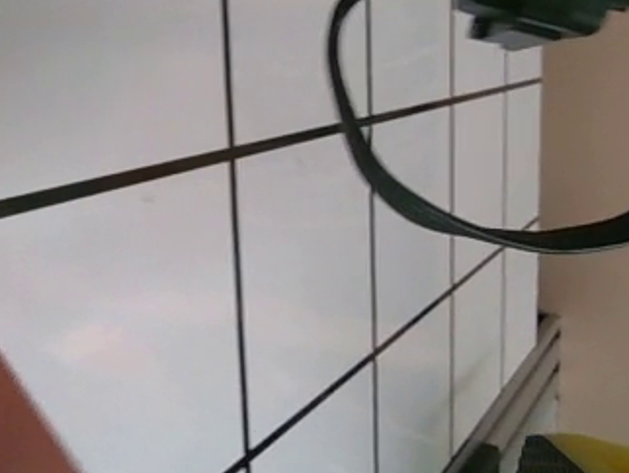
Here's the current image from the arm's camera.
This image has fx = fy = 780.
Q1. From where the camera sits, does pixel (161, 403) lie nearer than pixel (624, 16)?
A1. Yep

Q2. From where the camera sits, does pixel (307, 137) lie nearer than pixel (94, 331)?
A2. Nope

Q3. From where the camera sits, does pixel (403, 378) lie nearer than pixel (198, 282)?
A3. Nope

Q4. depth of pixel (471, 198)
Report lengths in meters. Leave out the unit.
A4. 0.446

